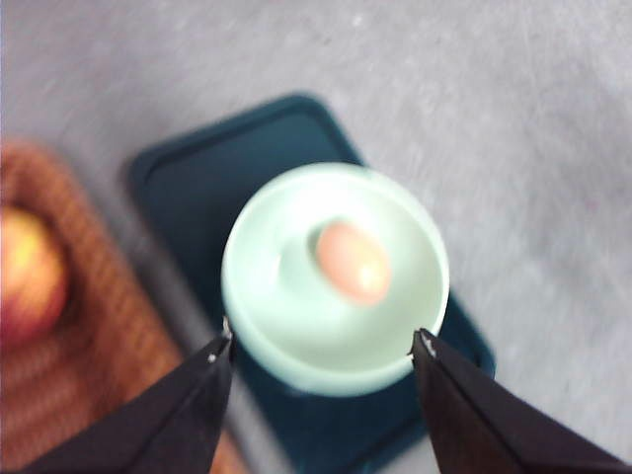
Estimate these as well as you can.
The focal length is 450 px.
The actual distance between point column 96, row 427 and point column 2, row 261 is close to 178mm.
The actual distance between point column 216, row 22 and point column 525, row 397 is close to 387mm.
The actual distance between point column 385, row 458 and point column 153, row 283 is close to 191mm.
